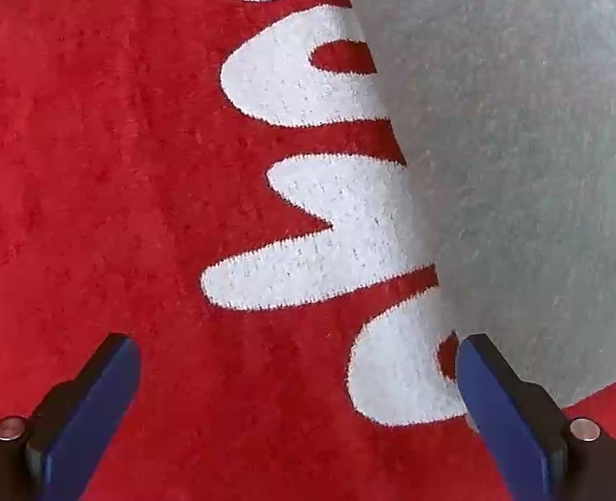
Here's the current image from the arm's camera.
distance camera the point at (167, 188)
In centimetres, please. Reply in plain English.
Looks like 18.1 cm.
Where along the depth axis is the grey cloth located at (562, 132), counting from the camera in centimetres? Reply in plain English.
15.9 cm or so.
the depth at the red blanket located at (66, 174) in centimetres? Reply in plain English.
That's 18.2 cm.
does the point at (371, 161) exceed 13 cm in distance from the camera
Yes
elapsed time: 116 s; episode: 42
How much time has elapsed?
116 s
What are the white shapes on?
On the red fabric
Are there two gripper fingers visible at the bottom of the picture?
Yes, one on each side
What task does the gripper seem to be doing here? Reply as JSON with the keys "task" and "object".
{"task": "folding or unfolding", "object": "cloth"}
